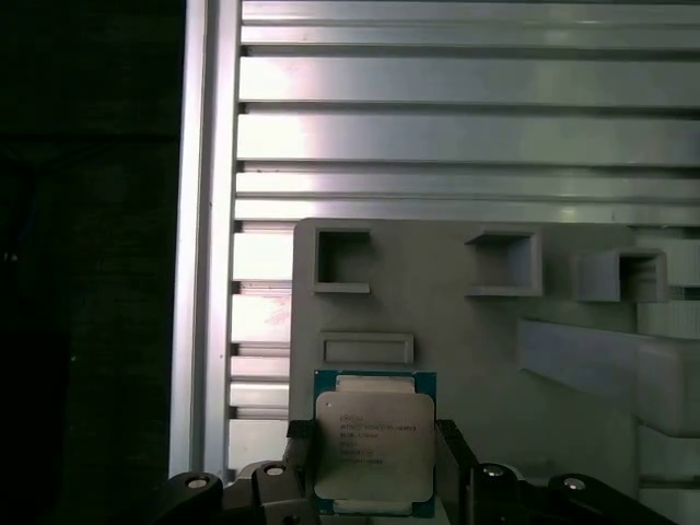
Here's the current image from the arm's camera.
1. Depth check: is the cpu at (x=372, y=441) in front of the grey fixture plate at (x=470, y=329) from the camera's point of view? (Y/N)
Y
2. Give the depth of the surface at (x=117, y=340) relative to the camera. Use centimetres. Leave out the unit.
111
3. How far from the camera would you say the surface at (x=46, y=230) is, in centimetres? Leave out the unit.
114
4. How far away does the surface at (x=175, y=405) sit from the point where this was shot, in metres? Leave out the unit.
0.28
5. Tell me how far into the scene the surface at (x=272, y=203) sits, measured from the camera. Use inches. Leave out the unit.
11
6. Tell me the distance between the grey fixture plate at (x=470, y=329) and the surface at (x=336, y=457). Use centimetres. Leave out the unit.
15
